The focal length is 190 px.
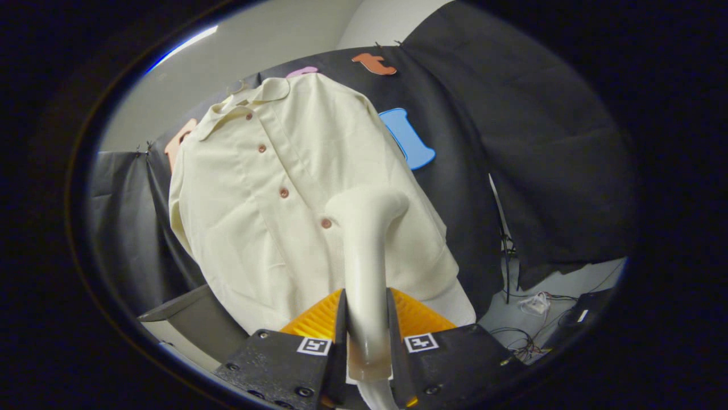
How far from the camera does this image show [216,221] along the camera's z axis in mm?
227

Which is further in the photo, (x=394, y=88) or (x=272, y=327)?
(x=394, y=88)

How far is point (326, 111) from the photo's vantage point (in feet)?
0.94

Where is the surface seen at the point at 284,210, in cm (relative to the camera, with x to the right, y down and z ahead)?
(-12.3, -0.2, 25.2)

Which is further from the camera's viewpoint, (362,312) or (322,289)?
(322,289)

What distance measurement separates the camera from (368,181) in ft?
0.91

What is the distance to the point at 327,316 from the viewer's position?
0.10 m

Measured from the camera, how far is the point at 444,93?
68.3 cm

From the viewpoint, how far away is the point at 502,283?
37.67 inches

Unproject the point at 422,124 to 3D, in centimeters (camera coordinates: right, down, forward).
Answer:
(23.0, -43.2, 69.3)

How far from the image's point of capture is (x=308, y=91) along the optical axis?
294 mm

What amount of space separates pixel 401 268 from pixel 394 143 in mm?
248

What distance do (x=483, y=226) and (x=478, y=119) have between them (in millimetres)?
590

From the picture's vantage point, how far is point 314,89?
0.963 feet

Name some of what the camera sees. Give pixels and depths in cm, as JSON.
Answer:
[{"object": "shirt", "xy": [267, 205], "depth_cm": 24.9}, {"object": "steamer", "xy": [364, 256], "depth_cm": 14.0}, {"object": "lowest visible button", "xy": [326, 223], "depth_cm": 26.1}, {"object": "black cloth wall", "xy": [512, 142], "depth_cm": 58.3}]

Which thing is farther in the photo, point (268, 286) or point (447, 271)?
point (447, 271)

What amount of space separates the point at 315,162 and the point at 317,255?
0.526ft

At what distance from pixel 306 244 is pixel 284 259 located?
0.04 metres
